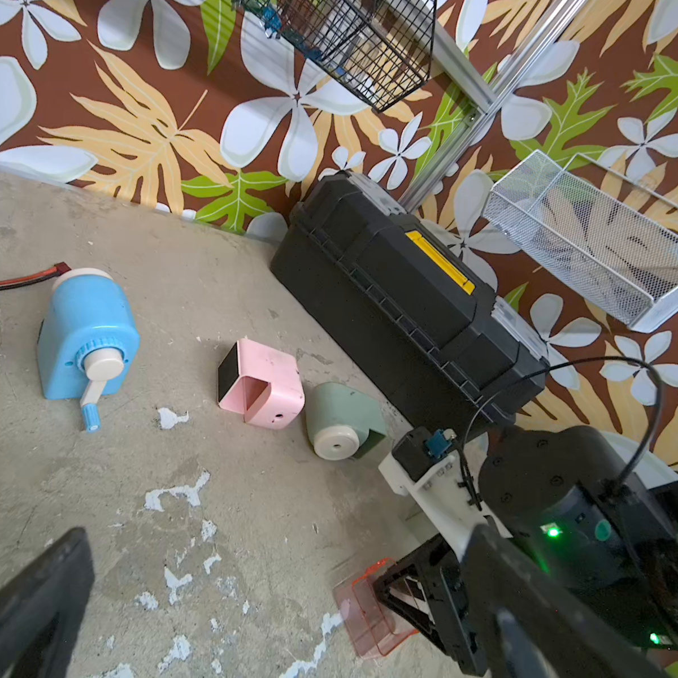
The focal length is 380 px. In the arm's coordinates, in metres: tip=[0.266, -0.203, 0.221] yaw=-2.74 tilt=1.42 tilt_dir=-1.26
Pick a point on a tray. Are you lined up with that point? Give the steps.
Tray: pixel (367, 611)
Spot straight below the gripper: below the picture
Error right in the picture ~ 0.219 m
Error up in the picture ~ 0.084 m
Picture right, in the arm's axes = (cos(yaw), sin(yaw)) = (cos(-2.74), sin(-2.74)) = (-0.920, -0.391)
Picture up, in the arm's axes = (-sin(yaw), cos(yaw)) = (0.391, -0.920)
Move = error right * picture right + error up * picture up = 0.219 * (-0.920, -0.391) + 0.084 * (0.391, -0.920) = (-0.169, -0.163) m
New position = tip + move = (0.266, -0.203) + (-0.169, -0.163) = (0.097, -0.366) m
Length of the move = sqrt((-0.169)**2 + (-0.163)**2) = 0.235 m
Lined up (within 0.02 m)? 0.235 >= 0.02, so no
